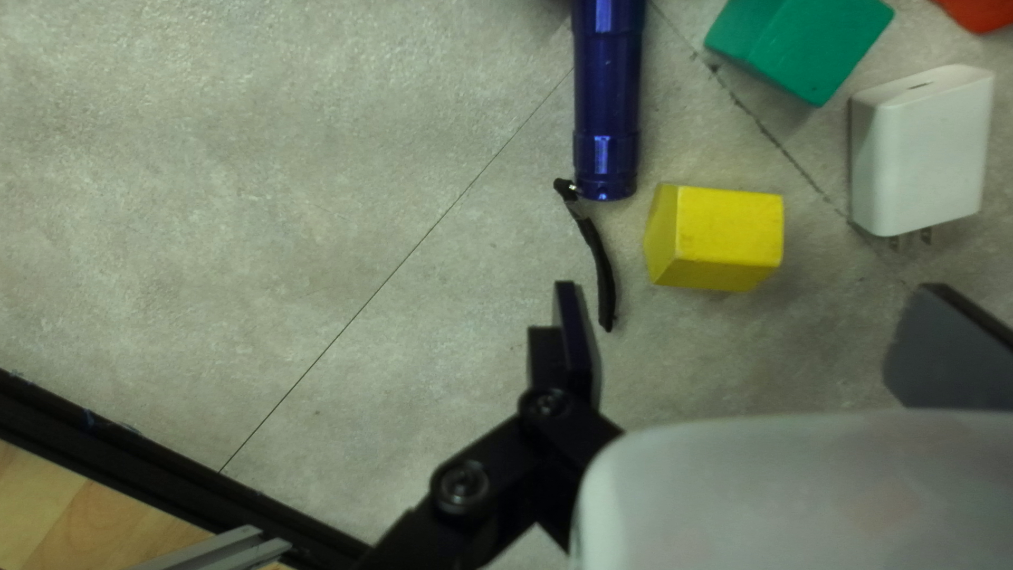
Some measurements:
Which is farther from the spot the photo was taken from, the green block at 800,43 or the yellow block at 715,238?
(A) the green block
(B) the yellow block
B
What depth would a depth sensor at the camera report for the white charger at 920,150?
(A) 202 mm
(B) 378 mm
A
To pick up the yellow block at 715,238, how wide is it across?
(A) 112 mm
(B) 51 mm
B
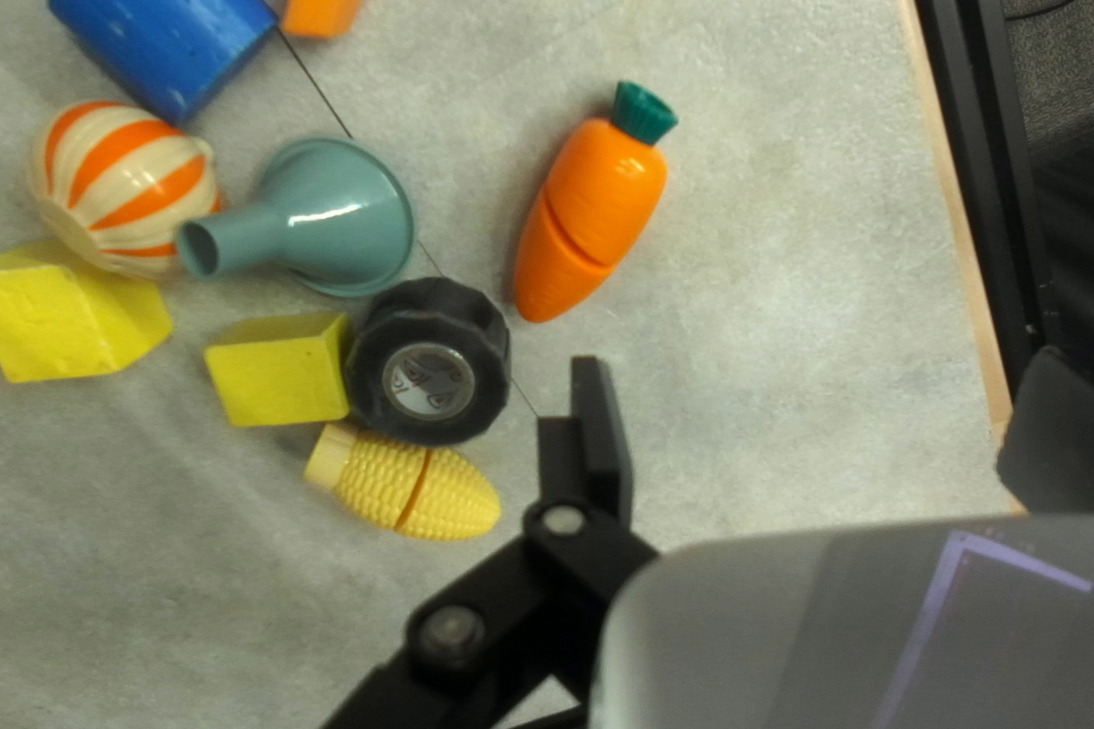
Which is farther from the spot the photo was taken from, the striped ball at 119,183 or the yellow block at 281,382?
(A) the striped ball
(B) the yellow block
B
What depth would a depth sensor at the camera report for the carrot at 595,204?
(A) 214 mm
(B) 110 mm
A
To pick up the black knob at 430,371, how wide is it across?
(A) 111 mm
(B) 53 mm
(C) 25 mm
B
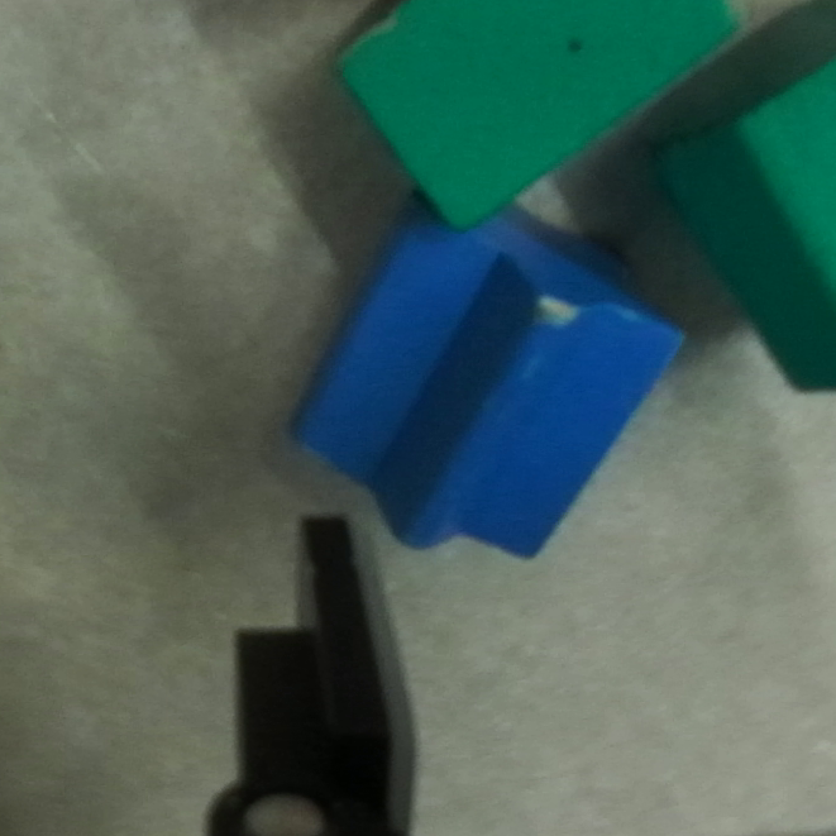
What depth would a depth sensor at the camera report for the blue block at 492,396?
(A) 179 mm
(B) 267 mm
A
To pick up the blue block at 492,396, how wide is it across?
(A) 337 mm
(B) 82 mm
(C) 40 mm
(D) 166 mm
C
